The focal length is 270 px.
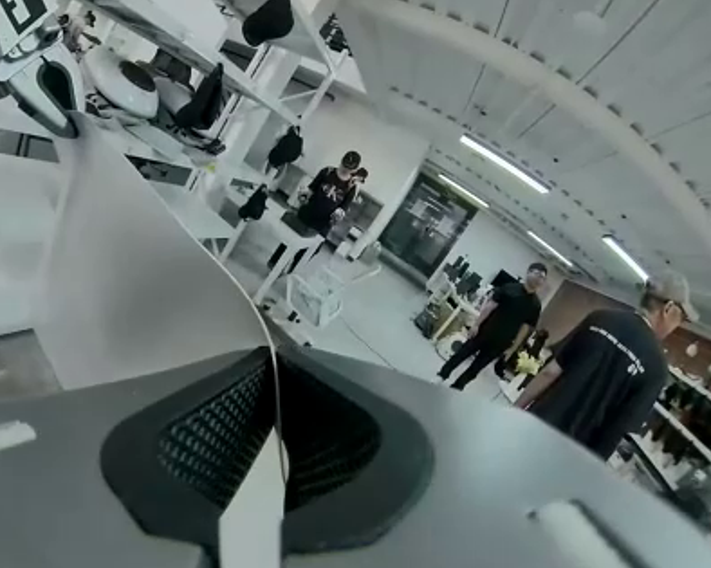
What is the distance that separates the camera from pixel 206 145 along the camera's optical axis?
0.944 m

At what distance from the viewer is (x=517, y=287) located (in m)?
2.681

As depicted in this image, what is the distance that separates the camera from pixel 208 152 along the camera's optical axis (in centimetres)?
94.9

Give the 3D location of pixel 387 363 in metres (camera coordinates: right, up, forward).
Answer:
(0.326, -0.797, 2.849)

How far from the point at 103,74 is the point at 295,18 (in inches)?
33.85

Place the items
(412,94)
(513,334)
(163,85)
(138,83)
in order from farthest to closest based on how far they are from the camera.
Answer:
(412,94) → (513,334) → (163,85) → (138,83)

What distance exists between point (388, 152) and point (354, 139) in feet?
2.145

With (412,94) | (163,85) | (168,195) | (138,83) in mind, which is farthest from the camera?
(412,94)

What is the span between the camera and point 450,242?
209.34 inches

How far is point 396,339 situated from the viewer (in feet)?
11.394

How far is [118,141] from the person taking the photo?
532 mm

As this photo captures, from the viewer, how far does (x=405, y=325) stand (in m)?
4.073

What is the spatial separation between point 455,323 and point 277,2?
4366mm

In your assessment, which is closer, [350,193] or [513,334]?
[350,193]

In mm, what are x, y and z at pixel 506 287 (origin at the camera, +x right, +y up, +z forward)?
(1490, -83, 2708)

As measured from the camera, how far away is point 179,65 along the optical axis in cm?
104.3

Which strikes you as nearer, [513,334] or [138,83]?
[138,83]

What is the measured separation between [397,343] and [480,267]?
3.065 meters

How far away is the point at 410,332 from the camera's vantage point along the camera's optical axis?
3959mm

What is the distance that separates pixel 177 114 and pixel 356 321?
278.4 cm

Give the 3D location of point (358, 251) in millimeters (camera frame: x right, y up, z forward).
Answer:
(58, 576, 4972)

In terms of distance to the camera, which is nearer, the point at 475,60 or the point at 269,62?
the point at 269,62

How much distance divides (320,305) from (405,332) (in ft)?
7.596
